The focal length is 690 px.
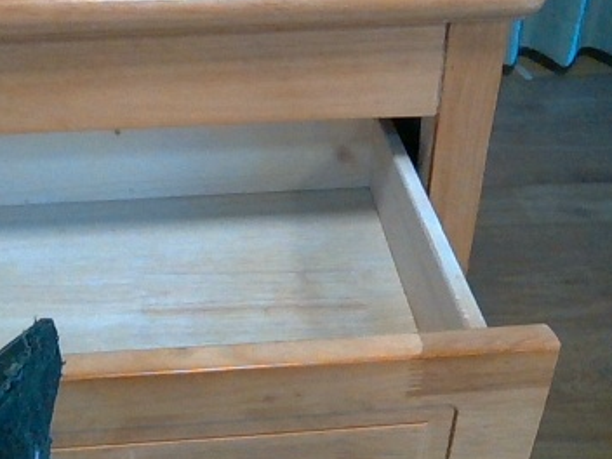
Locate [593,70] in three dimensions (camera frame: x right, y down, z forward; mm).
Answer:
(676, -376, 1632)

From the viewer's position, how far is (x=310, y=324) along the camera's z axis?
43.9 cm

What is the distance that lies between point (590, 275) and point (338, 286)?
635 mm

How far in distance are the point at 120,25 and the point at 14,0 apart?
0.188 feet

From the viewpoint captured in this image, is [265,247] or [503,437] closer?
[503,437]

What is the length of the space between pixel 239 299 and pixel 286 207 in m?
0.11

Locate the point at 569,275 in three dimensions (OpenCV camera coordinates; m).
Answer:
(0.364, 0.063, 0.981)

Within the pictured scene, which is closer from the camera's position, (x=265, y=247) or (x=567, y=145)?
(x=265, y=247)

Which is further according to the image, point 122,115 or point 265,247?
point 265,247

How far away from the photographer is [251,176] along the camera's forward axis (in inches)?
21.67

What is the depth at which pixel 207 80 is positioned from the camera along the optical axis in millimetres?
403

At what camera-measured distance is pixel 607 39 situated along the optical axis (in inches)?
65.63

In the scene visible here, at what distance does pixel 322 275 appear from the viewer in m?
0.48

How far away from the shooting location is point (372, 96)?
1.389ft

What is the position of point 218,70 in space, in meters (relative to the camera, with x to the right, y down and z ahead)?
(-0.052, -0.094, 0.400)

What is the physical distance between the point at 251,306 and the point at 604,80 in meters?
1.38

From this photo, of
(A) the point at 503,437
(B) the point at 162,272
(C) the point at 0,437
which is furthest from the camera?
(B) the point at 162,272

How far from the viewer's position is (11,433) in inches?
3.28

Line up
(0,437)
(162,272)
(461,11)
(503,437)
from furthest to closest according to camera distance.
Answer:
1. (162,272)
2. (461,11)
3. (503,437)
4. (0,437)

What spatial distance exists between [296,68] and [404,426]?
0.21 m

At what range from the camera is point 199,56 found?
39.3cm

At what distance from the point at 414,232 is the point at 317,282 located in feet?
0.27

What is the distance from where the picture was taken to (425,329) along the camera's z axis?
41.2 centimetres
